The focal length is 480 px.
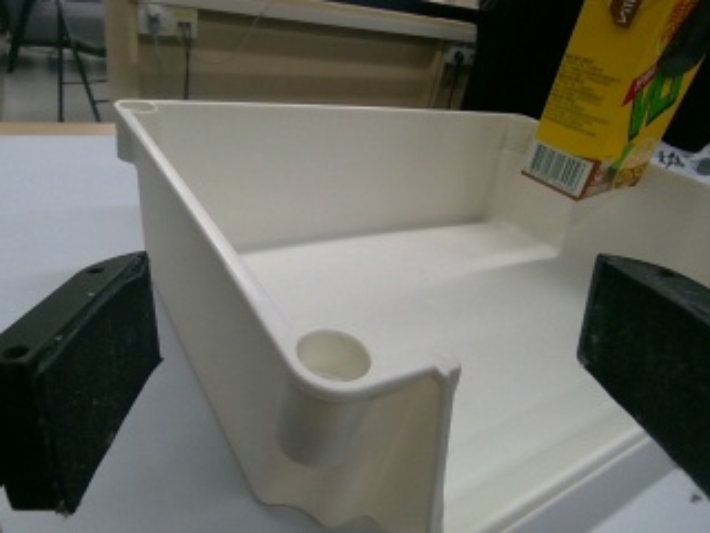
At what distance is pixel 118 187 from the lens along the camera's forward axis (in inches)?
13.13

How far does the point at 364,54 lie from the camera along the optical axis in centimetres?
207.0

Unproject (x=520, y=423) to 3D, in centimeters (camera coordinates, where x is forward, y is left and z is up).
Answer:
(20.9, -7.0, -6.6)

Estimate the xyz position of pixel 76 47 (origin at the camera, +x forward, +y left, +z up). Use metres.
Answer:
(2.632, 1.596, 1.255)

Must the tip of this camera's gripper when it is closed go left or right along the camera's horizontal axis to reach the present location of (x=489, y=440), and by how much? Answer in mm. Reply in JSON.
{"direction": "right", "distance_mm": 53}

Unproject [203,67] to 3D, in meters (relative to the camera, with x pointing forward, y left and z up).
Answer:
(1.797, 0.582, 0.760)

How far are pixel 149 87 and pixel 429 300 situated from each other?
5.982ft

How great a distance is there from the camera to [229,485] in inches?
6.27

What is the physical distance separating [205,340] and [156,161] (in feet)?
0.216

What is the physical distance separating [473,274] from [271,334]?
0.745 feet

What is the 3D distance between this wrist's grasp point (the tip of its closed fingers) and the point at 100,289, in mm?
56

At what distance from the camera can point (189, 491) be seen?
0.155m

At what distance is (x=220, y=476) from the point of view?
0.529ft

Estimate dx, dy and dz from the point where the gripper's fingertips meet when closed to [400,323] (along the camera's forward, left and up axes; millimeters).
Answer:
(140, -22, -22)

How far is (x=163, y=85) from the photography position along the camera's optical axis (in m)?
1.769

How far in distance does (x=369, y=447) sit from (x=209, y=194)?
0.181 meters

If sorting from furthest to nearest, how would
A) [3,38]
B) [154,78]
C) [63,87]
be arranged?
[3,38] → [63,87] → [154,78]

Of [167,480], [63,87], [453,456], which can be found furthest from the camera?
[63,87]

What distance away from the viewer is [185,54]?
1.744 metres

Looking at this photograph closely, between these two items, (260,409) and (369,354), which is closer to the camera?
(369,354)

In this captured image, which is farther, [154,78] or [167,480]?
[154,78]

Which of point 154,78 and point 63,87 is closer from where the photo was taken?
point 154,78

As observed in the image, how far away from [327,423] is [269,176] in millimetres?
197

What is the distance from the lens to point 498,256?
33.7cm

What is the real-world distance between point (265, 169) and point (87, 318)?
205mm

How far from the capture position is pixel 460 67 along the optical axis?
232.1cm

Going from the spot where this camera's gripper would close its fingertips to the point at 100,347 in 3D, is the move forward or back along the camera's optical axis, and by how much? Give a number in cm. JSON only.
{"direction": "back", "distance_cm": 3.7}
